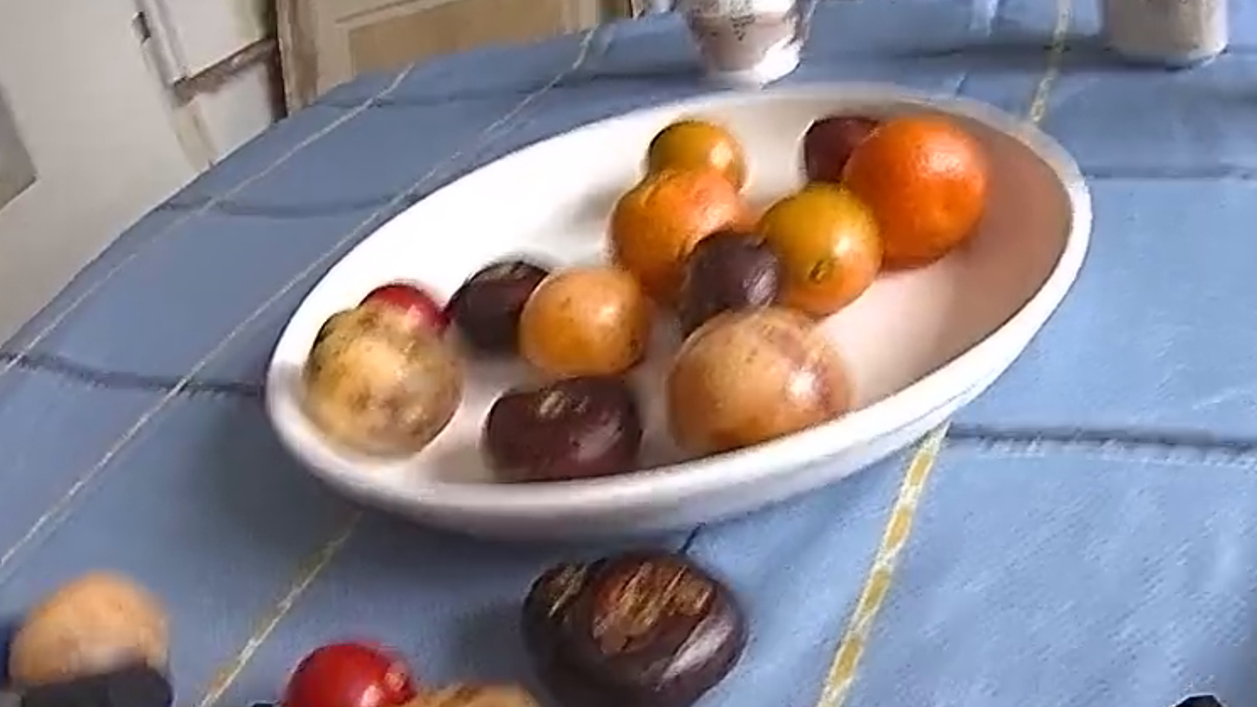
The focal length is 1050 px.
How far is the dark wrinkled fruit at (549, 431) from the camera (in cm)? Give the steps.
Real span ≈ 4.2 cm
Edge pixels: (482, 440), (640, 420)
Span in the image = √((640 - 482)² + (440 - 420)²) = 159 px
Depth = focal length · real span / span in the image = 1050 · 4.2 / 159 = 27.7 cm
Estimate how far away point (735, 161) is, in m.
0.376
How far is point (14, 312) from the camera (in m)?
1.193
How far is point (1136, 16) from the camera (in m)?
0.453
